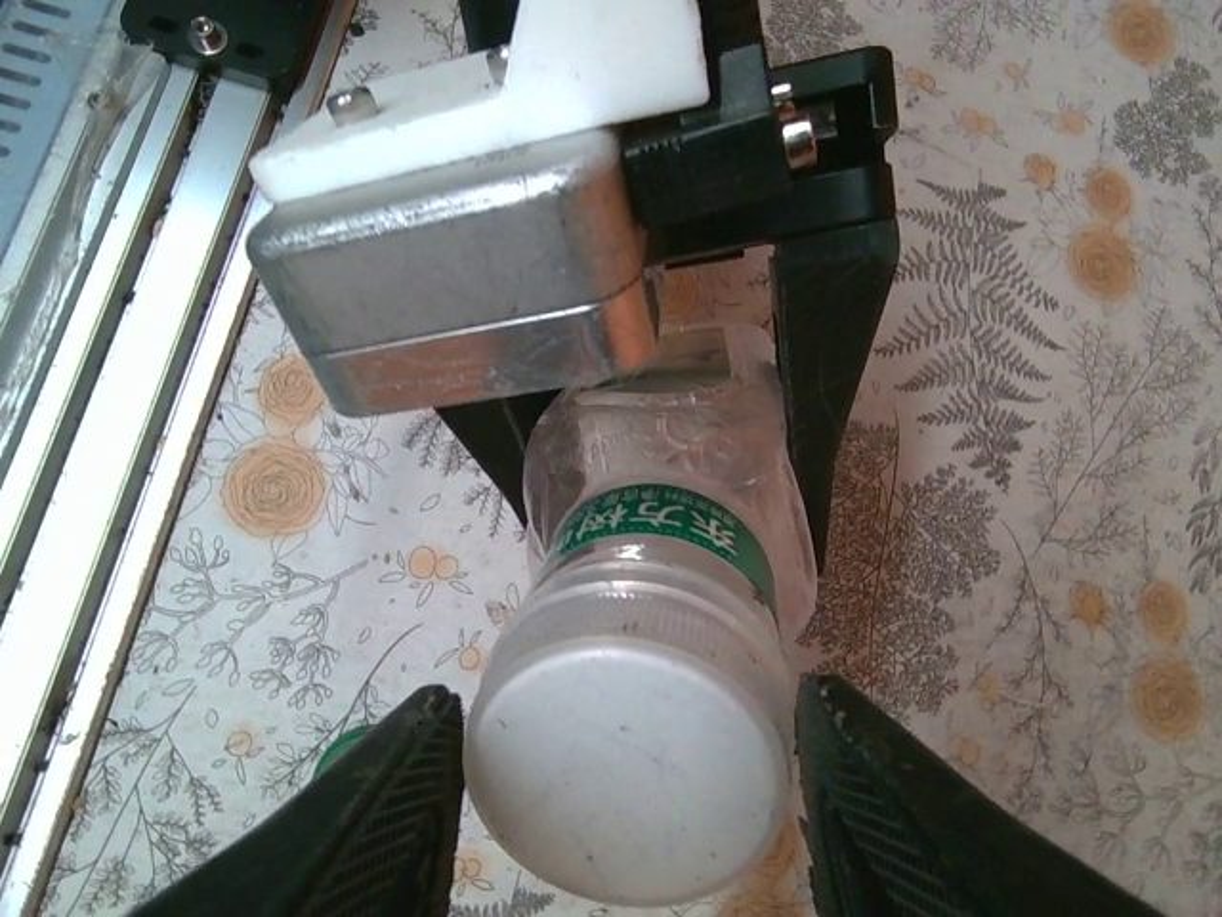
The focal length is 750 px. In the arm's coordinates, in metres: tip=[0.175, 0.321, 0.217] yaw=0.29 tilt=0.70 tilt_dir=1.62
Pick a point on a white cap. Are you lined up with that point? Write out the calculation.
White cap: at (631, 726)
Spot straight below the gripper: (629, 714)
Gap right in the picture ≈ -0.003 m
Gap up in the picture ≈ 0.001 m
Picture right, in the arm's axes = (cos(yaw), sin(yaw)) = (cos(0.29), sin(0.29)) = (0.958, 0.286)
Picture up, in the arm's axes = (-sin(yaw), cos(yaw)) = (-0.286, 0.958)
Move = gap right × picture right + gap up × picture up = -0.003 × (0.958, 0.286) + 0.001 × (-0.286, 0.958) = (-0.003, 0.000) m
Target = tip + move = (0.175, 0.321) + (-0.003, 0.000) = (0.172, 0.321) m
Length of the move = √((-0.003)² + 0.000²) = 0.003 m
Lined up (within 0.02 m)? 0.003 < 0.02, so yes
